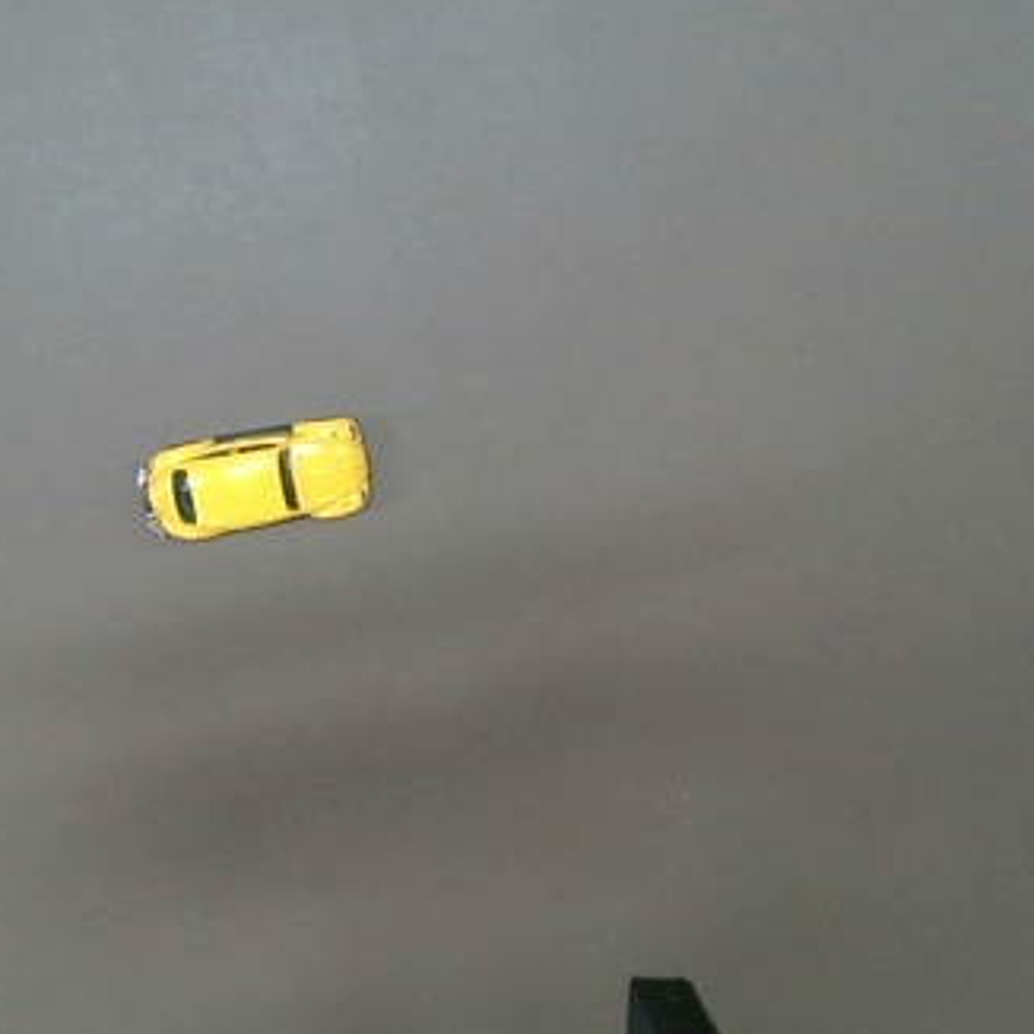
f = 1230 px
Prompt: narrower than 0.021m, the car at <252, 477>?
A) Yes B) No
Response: B

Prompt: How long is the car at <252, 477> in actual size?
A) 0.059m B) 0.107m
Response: B

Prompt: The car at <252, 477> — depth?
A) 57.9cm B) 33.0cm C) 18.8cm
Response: A

